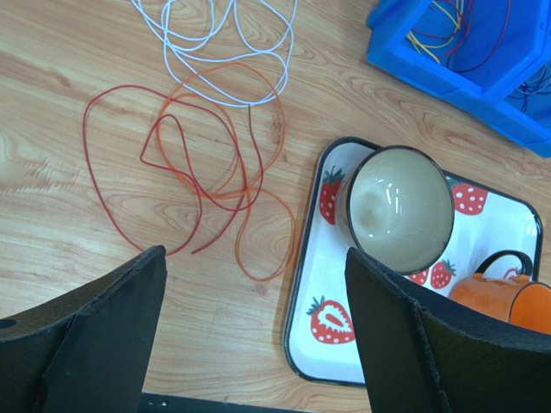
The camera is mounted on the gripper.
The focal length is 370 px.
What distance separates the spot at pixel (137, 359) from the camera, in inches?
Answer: 4.3in.
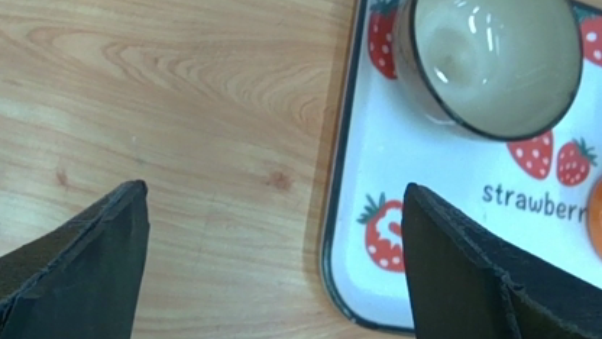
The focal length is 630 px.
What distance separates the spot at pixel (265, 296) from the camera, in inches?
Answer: 15.4in.
